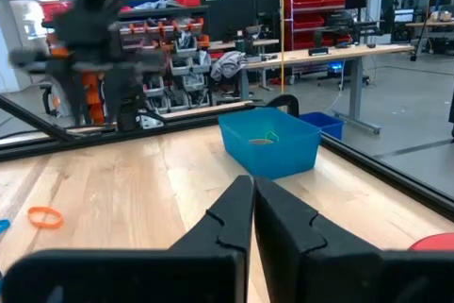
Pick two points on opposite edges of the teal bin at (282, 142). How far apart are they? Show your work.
Physical size ≈ 17.6 cm
Edge pixels: (227, 151), (320, 132)
Size in pixels = √((320 - 227)² + (151 - 132)²) = 95 px
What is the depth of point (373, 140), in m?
2.677
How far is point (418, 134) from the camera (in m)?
2.699
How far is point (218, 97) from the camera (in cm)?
259.3
